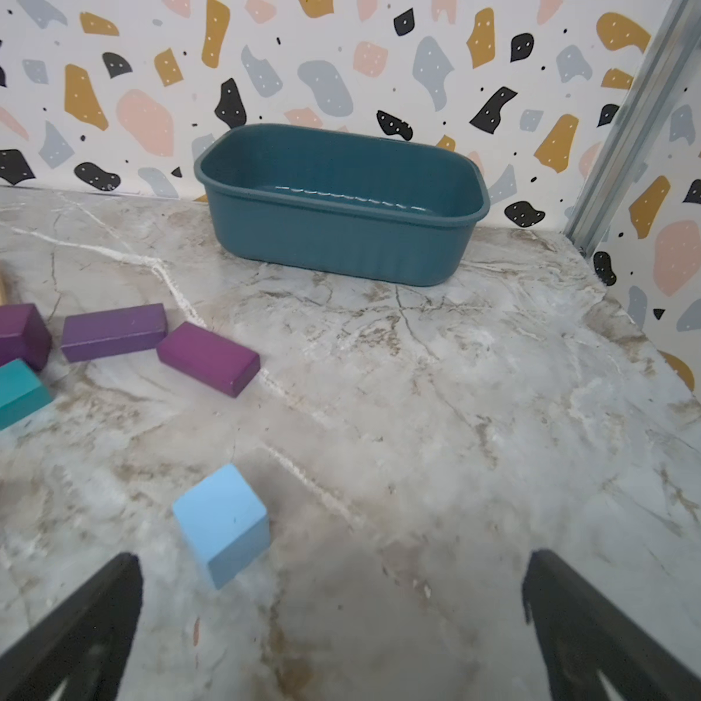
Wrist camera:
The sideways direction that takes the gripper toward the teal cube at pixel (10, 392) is left.
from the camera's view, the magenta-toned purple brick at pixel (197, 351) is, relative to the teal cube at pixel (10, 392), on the right.
